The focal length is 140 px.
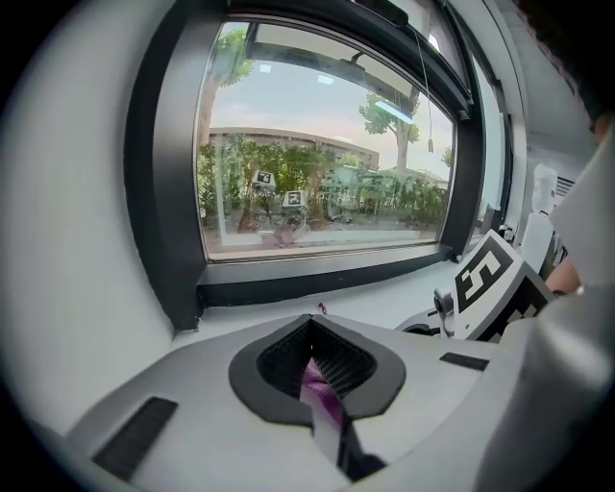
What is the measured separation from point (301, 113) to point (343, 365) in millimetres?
379

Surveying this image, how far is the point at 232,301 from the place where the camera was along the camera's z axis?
23.3cm

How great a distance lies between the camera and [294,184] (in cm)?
29.1

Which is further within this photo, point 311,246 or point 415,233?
point 415,233

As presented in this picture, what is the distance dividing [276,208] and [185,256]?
7.49 inches

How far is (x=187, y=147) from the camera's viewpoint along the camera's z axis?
0.16m

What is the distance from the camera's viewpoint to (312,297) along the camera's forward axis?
0.927 ft

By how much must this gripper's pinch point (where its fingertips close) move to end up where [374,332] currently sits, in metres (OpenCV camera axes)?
(0.031, -0.002, -0.036)

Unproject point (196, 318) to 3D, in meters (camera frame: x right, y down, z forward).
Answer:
(-0.177, 0.116, 0.182)

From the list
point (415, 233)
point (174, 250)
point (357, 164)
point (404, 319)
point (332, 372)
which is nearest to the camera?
point (332, 372)

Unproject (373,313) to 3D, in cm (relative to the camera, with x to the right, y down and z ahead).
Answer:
(12.5, 13.2, 25.2)

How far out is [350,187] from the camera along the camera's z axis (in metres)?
0.33

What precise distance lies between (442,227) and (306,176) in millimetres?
648

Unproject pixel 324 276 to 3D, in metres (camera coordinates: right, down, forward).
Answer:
(0.031, 0.061, 0.279)

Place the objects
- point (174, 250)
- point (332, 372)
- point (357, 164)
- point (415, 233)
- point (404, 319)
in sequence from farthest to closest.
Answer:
point (415, 233)
point (357, 164)
point (404, 319)
point (174, 250)
point (332, 372)

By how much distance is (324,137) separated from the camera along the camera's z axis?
27.0 centimetres

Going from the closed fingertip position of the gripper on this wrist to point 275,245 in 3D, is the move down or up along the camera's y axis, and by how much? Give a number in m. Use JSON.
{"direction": "up", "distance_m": 0.053}

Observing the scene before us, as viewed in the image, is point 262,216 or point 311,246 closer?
point 262,216

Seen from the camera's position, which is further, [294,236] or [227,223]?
[294,236]

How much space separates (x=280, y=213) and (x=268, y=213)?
25mm

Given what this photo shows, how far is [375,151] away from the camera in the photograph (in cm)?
31.6

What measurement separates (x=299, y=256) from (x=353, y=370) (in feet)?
0.91

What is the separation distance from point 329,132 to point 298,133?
7.0 cm

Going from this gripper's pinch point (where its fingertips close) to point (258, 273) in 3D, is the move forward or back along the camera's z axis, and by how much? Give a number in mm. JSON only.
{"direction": "forward", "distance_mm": 148}

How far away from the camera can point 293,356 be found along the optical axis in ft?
0.26

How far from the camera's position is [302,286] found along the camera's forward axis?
0.27 metres

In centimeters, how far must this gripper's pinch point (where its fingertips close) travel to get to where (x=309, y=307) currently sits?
16.4
